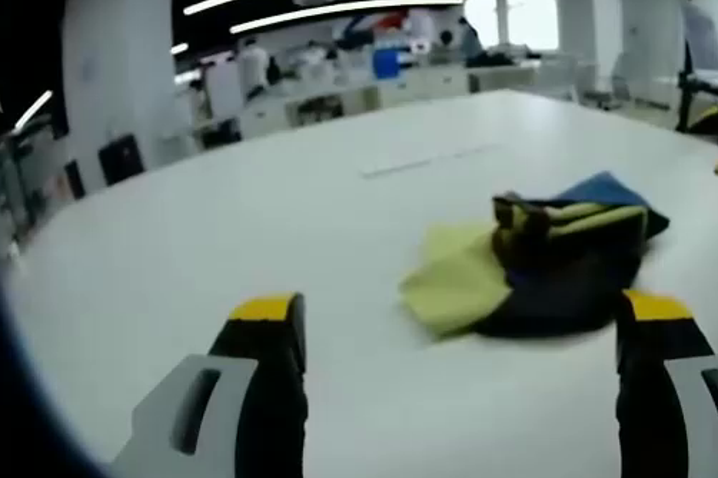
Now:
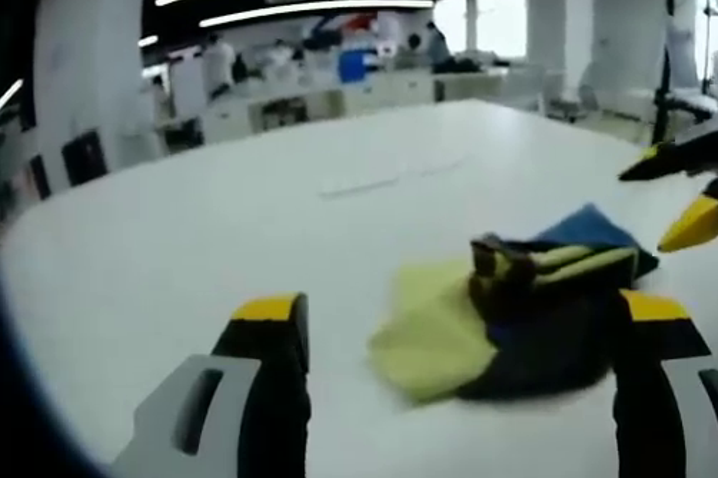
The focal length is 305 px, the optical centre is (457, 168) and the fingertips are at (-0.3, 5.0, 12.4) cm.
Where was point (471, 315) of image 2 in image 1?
[493, 264]
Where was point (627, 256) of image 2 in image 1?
[637, 214]
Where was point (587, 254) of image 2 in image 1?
[599, 210]
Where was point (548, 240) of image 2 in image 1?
[564, 199]
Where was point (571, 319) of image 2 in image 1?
[582, 268]
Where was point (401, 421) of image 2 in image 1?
[422, 355]
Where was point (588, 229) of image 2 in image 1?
[602, 191]
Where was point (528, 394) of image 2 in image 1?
[539, 335]
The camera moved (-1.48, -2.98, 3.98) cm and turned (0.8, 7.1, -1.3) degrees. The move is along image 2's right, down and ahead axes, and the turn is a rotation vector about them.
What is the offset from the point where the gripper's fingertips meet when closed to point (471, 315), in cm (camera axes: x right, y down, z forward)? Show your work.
Match in image 1: (493, 264)
Lens distortion: too large to triangulate
Depth ≈ 24.0 cm
Right of the camera ≈ 1.1 cm
Down from the camera ≈ 12.6 cm
From the fingertips = (right, down, depth) - fingertips = (1.1, 12.6, 24.0) - (-0.3, 5.0, 12.4) = (1.4, 7.6, 11.6) cm
Between the fingers? no
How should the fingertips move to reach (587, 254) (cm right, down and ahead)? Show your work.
Match in image 1: (599, 210)
Lens distortion: too large to triangulate
Depth ≈ 24.6 cm
Right of the camera ≈ 11.5 cm
Down from the camera ≈ 7.6 cm
From the fingertips = (right, down, depth) - fingertips = (11.5, 7.6, 24.6) - (-0.3, 5.0, 12.4) = (11.8, 2.6, 12.2) cm
Between the fingers? no
